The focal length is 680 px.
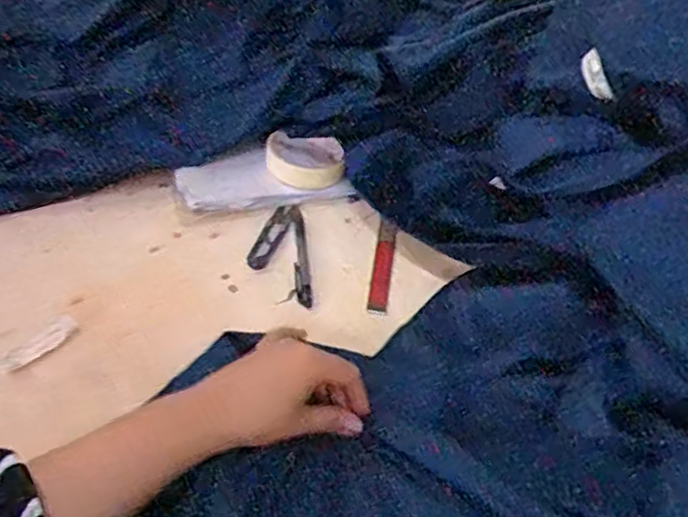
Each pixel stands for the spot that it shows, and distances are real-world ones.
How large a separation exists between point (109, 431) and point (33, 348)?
0.510 ft

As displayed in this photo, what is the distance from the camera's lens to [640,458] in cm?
46.4

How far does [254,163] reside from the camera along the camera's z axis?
0.71 m

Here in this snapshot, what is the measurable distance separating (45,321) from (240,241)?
0.18 metres

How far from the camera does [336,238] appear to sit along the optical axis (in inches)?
26.12

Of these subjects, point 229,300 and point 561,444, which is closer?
point 561,444

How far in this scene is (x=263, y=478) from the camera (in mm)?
435

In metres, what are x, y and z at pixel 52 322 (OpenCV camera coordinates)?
(-0.242, 0.053, 0.561)

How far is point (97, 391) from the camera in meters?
0.52

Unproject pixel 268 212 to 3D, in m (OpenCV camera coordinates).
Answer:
(-0.076, -0.046, 0.678)

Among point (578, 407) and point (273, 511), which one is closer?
point (273, 511)

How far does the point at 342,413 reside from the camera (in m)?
0.47

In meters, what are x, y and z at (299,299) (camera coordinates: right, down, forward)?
(-0.039, 0.036, 0.595)

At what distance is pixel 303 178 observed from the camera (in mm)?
704

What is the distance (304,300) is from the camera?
0.59 m

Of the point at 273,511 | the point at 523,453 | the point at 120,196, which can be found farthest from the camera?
the point at 120,196

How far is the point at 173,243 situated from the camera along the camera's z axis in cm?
64.6

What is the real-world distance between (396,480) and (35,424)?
275mm

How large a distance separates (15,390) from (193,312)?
0.15 m

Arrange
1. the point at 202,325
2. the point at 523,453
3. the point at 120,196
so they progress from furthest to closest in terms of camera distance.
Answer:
1. the point at 120,196
2. the point at 202,325
3. the point at 523,453

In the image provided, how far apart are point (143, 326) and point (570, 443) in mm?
345

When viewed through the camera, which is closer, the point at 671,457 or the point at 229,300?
the point at 671,457

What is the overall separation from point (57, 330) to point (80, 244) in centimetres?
10.9
